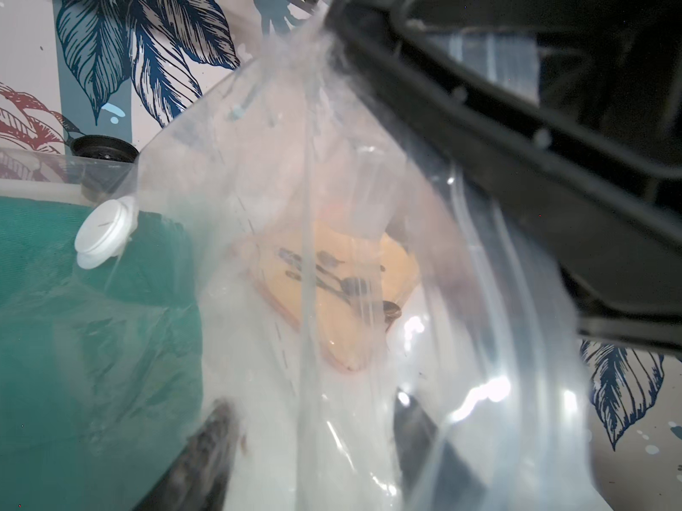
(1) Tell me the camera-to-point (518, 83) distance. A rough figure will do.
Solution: The depth is 3 in.
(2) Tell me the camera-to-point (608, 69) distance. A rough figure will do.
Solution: The depth is 3 in.
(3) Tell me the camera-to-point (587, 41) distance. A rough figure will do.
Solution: The depth is 3 in.
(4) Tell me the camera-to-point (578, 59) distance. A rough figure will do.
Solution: The depth is 3 in.
